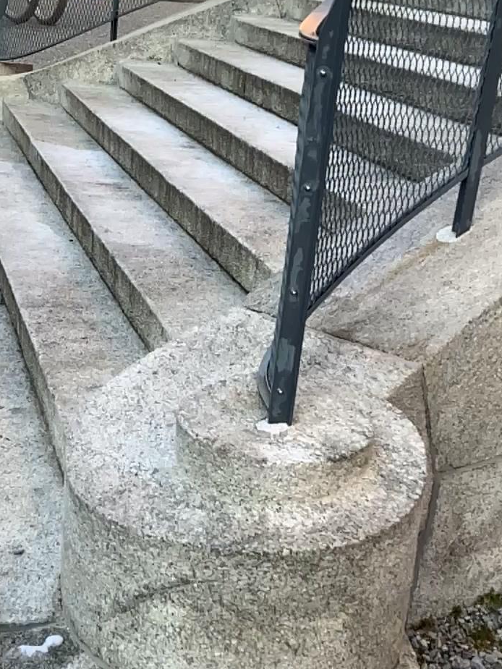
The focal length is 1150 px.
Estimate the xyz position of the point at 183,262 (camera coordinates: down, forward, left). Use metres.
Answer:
(-0.23, 3.78, 0.22)

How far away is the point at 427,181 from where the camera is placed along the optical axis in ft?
9.05

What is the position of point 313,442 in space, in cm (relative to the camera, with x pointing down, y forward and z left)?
(19, 206, -11)

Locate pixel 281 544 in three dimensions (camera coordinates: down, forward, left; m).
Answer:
(0.35, 1.92, -0.05)

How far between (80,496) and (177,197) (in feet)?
7.87

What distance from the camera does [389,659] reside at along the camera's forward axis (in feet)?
6.97

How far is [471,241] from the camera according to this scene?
285cm

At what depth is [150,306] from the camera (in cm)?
343

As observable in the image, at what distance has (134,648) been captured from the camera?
2.03 metres

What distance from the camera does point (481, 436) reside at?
9.21 feet

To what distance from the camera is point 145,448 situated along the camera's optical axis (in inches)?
87.1

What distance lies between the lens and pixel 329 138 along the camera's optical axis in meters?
2.51

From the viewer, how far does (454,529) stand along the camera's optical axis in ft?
9.27
